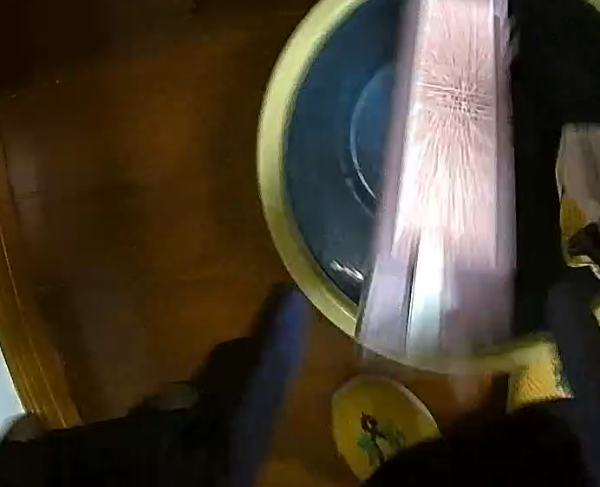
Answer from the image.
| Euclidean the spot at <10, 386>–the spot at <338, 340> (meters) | 0.409 |
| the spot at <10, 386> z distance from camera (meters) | 0.574 |
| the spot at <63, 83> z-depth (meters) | 0.538 |
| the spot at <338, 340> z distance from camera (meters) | 0.546 |
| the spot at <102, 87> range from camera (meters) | 0.532 |
